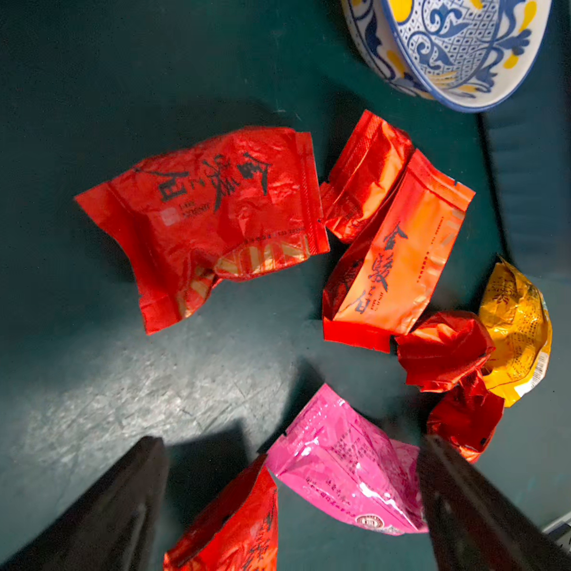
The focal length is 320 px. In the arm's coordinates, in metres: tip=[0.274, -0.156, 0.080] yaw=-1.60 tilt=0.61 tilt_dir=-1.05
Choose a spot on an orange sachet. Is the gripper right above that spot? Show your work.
Orange sachet: at (379, 290)
Spot straight below the gripper: (220, 367)
Error right in the picture ~ 0.075 m
Error up in the picture ~ 0.033 m
Picture right, in the arm's axes = (cos(yaw), sin(yaw)) = (cos(-1.60), sin(-1.60)) = (-0.029, -1.000)
Picture up, in the arm's axes = (-sin(yaw), cos(yaw)) = (1.000, -0.029)
Move = error right * picture right + error up * picture up = 0.075 * (-0.029, -1.000) + 0.033 * (1.000, -0.029) = (0.031, -0.076) m
New position = tip + move = (0.274, -0.156) + (0.031, -0.076) = (0.305, -0.232) m
Length of the move = sqrt(0.031**2 + (-0.076)**2) = 0.082 m
Lined up (within 0.02 m)? 0.082 >= 0.02, so no
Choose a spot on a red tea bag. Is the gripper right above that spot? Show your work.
Red tea bag: at (213, 212)
Spot straight below the gripper: (220, 367)
Error right in the picture ~ -0.009 m
Error up in the picture ~ 0.069 m
Picture right, in the arm's axes = (cos(yaw), sin(yaw)) = (cos(-1.60), sin(-1.60)) = (-0.029, -1.000)
Picture up, in the arm's axes = (-sin(yaw), cos(yaw)) = (1.000, -0.029)
Move = error right * picture right + error up * picture up = -0.009 * (-0.029, -1.000) + 0.069 * (1.000, -0.029) = (0.069, 0.007) m
New position = tip + move = (0.274, -0.156) + (0.069, 0.007) = (0.343, -0.149) m
Length of the move = sqrt(0.069**2 + 0.007**2) = 0.069 m
Lined up (within 0.02 m)? 0.069 >= 0.02, so no
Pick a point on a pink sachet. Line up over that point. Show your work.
Pink sachet: at (334, 458)
Spot straight below the gripper: (220, 367)
Error right in the picture ~ 0.054 m
Error up in the picture ~ -0.052 m
Picture right, in the arm's axes = (cos(yaw), sin(yaw)) = (cos(-1.60), sin(-1.60)) = (-0.029, -1.000)
Picture up, in the arm's axes = (-sin(yaw), cos(yaw)) = (1.000, -0.029)
Move = error right * picture right + error up * picture up = 0.054 * (-0.029, -1.000) + (-0.052) * (1.000, -0.029) = (-0.054, -0.052) m
New position = tip + move = (0.274, -0.156) + (-0.054, -0.052) = (0.220, -0.208) m
Length of the move = sqrt((-0.054)**2 + (-0.052)**2) = 0.075 m
Lined up to begin with (within 0.02 m)? 0.075 >= 0.02, so no
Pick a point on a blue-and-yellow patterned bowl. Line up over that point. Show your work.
Blue-and-yellow patterned bowl: at (451, 50)
Spot straight below the gripper: (220, 367)
Error right in the picture ~ 0.126 m
Error up in the picture ~ 0.151 m
Picture right, in the arm's axes = (cos(yaw), sin(yaw)) = (cos(-1.60), sin(-1.60)) = (-0.029, -1.000)
Picture up, in the arm's axes = (-sin(yaw), cos(yaw)) = (1.000, -0.029)
Move = error right * picture right + error up * picture up = 0.126 * (-0.029, -1.000) + 0.151 * (1.000, -0.029) = (0.147, -0.130) m
New position = tip + move = (0.274, -0.156) + (0.147, -0.130) = (0.421, -0.286) m
Length of the move = sqrt(0.147**2 + (-0.130)**2) = 0.196 m
Lined up to begin with (within 0.02 m)? 0.196 >= 0.02, so no
